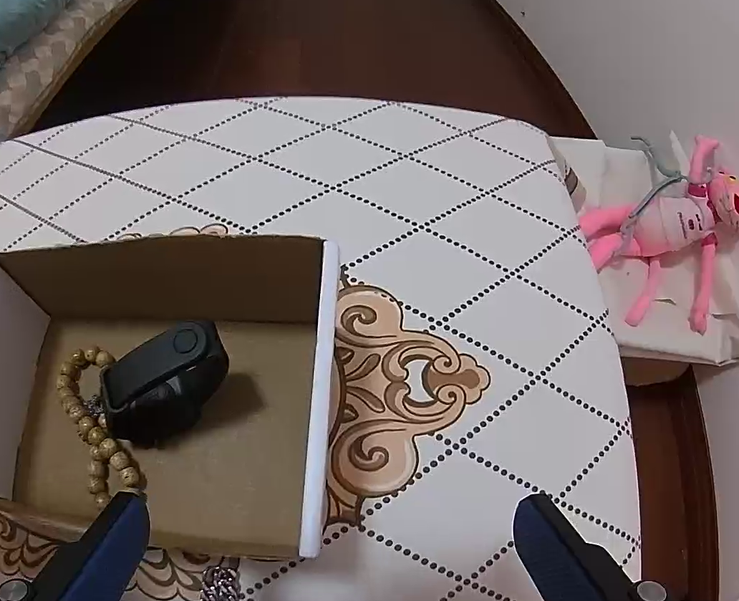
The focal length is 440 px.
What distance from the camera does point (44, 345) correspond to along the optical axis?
0.681 feet

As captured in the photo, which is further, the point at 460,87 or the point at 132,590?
the point at 460,87

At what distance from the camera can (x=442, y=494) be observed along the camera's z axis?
0.19m

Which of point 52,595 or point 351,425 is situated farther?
point 351,425

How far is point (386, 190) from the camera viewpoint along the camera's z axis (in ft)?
0.94

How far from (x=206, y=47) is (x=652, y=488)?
1.64 m

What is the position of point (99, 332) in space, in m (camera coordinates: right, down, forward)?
(-0.151, 0.013, 0.216)

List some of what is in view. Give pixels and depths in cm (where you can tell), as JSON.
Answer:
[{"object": "black smart band", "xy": [166, 379]}, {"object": "pink plush toy", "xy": [671, 221], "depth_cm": 58.0}, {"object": "open cardboard box", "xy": [321, 386], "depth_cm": 14.2}, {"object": "wooden bead bracelet", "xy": [98, 422]}]

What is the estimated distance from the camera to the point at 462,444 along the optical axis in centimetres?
20.7

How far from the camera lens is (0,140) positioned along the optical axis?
374 mm

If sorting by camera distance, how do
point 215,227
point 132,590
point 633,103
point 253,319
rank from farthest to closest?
1. point 633,103
2. point 215,227
3. point 253,319
4. point 132,590

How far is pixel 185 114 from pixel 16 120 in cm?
31.8

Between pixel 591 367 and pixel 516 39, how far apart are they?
1518mm

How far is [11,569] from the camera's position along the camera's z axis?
14.3 cm

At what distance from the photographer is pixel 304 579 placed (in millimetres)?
167

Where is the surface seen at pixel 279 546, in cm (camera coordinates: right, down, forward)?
(-3.9, 11.0, 17.4)

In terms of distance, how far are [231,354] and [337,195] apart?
12.5 cm

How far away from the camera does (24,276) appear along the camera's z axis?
0.18 m
